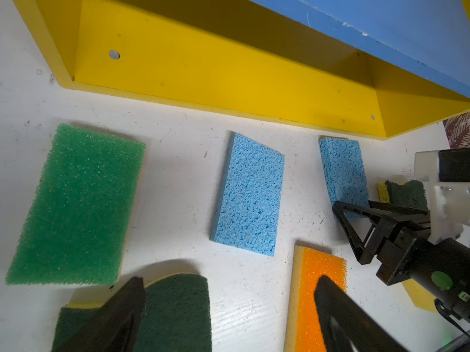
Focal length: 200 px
> If the image were mistakenly rotated 180 degrees, which side of centre would the green-topped rectangular sponge at pixel column 78, row 207 land on, right or left?
A: right B: left
A
> After mirroring the image left-to-right, would the green-topped rectangular sponge at pixel column 78, row 207 sit to the right or left of the wavy dark-green-on-yellow sponge at pixel column 176, row 307?
A: right B: left
A
> If you rotated this photo by 180 degrees, would the green-topped rectangular sponge at pixel column 78, row 207 be the higher of the two, compared with the wavy dark-green-on-yellow sponge at pixel column 176, row 307?
A: yes B: no
B
